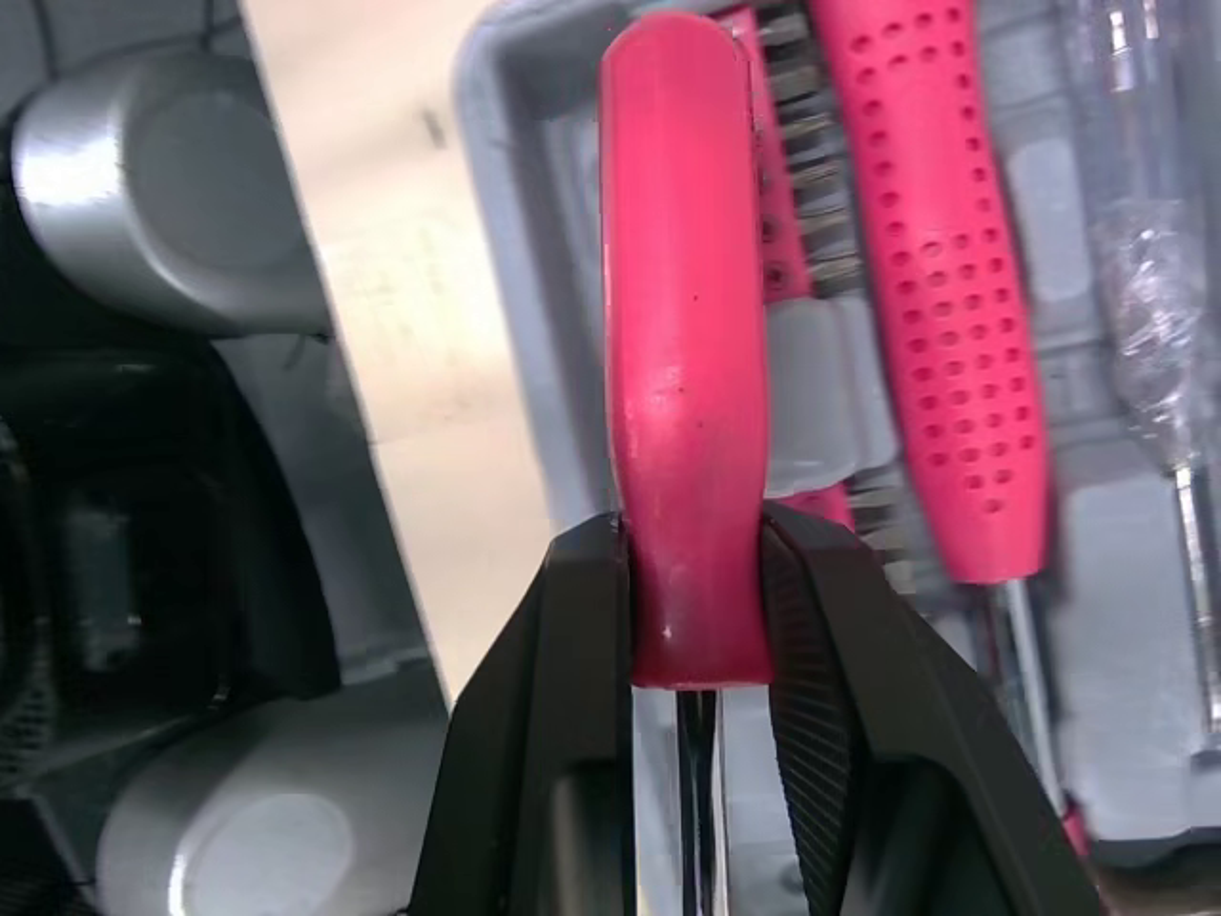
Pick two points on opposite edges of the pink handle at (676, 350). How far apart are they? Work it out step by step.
True size: about 1.9 cm
Opposite edges: (608, 353), (764, 348)
Size in the image = sqrt((764 - 608)^2 + (353 - 348)^2) = 156 px
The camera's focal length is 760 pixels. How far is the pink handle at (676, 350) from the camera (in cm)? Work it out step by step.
Distance from the camera = focal length * true size / size in the image = 760 * 1.9 / 156 = 9.3 cm
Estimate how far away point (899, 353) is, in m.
0.123
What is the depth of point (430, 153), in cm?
15.2
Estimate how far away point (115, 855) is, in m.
0.258
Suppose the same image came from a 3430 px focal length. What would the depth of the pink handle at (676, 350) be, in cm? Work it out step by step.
Distance from the camera = focal length * true size / size in the image = 3430 * 1.9 / 156 = 41.8 cm
